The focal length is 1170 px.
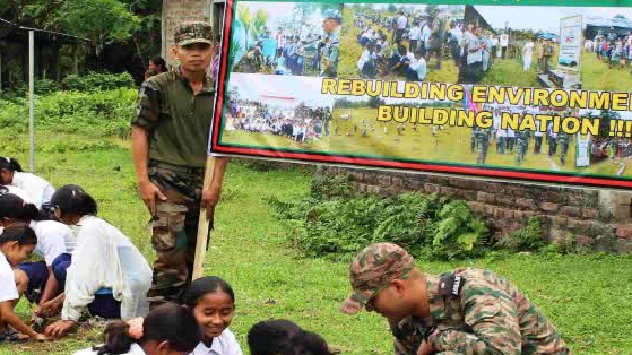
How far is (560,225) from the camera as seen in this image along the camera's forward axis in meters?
10.2

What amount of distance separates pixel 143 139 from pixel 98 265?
42.5 inches

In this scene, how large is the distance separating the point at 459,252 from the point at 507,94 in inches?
156

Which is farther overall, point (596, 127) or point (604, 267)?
point (604, 267)

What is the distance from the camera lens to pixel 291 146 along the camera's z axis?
22.5 feet

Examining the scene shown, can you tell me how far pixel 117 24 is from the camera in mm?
29806

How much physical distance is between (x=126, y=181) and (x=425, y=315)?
10.8m

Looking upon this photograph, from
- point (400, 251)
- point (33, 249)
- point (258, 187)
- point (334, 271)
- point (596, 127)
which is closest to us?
point (400, 251)

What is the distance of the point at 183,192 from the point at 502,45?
79.7 inches

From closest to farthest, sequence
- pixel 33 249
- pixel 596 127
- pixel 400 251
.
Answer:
pixel 400 251, pixel 596 127, pixel 33 249

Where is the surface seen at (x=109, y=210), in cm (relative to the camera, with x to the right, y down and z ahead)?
(-220, 36, 1253)

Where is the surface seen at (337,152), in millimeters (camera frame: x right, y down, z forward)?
(124, -146, 6767)

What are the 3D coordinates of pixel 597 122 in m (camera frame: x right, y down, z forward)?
(1.49, -0.29, 6.19)

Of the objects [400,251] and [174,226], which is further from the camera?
[174,226]

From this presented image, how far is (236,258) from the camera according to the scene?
1017cm

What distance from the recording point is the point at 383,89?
263 inches

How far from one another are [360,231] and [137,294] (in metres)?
3.79

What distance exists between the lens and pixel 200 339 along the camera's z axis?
4958mm

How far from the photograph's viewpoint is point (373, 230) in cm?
1085

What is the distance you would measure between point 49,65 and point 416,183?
22.9 m

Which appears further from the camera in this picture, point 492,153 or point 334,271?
point 334,271

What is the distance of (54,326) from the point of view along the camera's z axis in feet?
25.1

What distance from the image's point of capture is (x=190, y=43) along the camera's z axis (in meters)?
6.72
